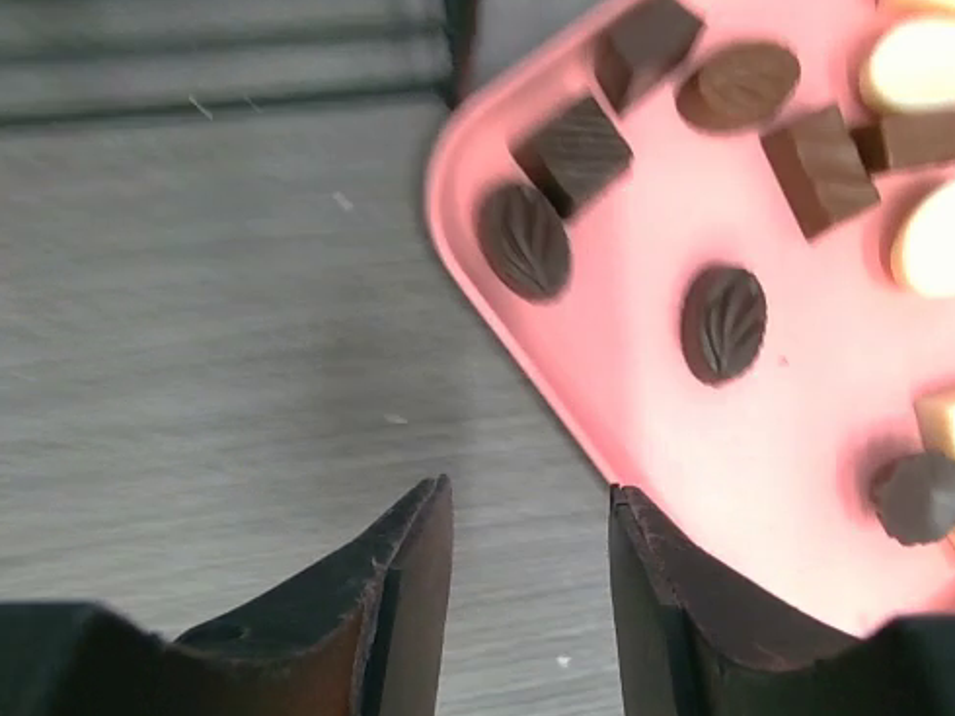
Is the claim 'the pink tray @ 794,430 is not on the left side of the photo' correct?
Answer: yes
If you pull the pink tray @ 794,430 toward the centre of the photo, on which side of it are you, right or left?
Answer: left
